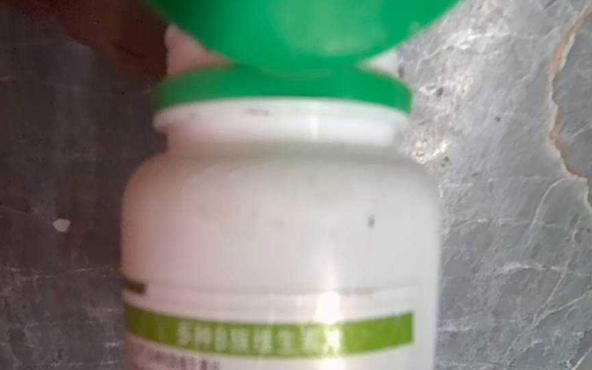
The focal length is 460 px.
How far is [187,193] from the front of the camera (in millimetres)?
57

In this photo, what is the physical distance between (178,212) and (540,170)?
108 millimetres

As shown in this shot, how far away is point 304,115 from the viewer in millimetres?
59

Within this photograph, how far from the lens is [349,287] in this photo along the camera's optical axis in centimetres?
5.5

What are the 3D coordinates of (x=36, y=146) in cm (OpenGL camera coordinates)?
(-7.0, 0.9, -12.2)

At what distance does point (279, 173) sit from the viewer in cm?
5.6

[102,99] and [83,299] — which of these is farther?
[83,299]

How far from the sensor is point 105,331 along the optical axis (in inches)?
5.72

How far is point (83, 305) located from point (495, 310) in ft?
0.43

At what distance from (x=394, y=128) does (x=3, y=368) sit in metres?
0.16

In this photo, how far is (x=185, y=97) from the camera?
0.202ft

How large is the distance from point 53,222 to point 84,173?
0.02 meters

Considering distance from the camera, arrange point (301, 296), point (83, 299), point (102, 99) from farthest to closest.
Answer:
point (83, 299) → point (102, 99) → point (301, 296)

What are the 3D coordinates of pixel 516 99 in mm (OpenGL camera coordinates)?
(55, 20, -121)

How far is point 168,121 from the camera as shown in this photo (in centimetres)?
6.4

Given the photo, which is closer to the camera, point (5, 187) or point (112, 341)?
point (5, 187)

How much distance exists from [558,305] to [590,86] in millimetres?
65

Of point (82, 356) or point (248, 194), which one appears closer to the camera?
point (248, 194)

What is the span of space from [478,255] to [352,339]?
9.6 cm

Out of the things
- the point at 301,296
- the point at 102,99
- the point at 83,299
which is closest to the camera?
the point at 301,296

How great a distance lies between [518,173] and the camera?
0.422 ft

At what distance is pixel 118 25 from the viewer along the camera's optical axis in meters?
0.09

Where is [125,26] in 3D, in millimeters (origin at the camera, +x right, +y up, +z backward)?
(-33, 28, -89)
